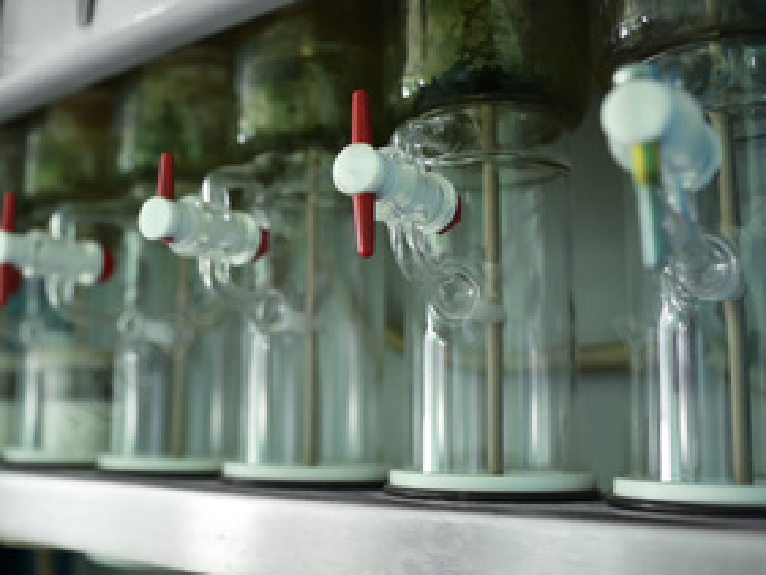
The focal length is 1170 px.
The actual length of the red stopcock handle at [369, 197] is close to 44mm.
The estimated distance from the red stopcock handle at [369, 197] to the white plastic base at [751, 494] is 118mm.
The glass flask at [481, 213] lies at a distance from the metal support rod at [731, 309] of about 84mm.
